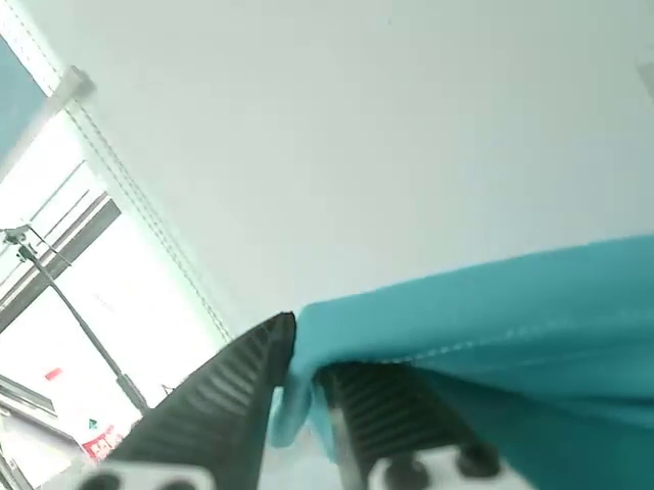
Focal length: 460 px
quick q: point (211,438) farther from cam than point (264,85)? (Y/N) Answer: N
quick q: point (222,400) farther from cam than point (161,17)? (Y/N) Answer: N
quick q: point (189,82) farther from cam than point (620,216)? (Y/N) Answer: Y
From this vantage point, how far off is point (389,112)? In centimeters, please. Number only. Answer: 59.1
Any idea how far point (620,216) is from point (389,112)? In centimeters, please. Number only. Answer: 29.9
